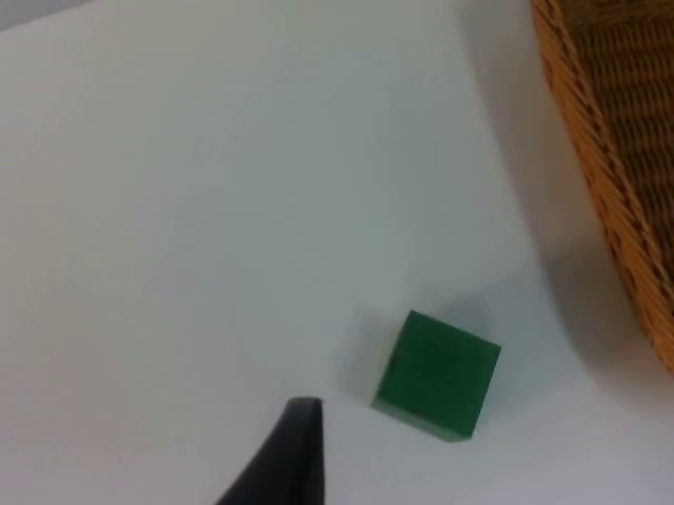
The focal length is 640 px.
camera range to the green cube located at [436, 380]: 31.8 centimetres
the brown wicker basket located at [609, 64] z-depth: 43.1 centimetres
